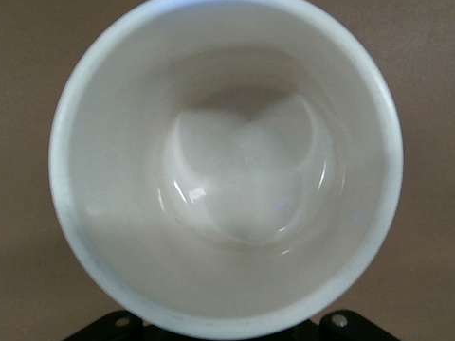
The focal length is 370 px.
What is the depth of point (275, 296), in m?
0.110
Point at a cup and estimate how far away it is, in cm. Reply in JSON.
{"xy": [227, 154], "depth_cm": 17.2}
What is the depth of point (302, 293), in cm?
10.2
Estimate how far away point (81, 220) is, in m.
0.099
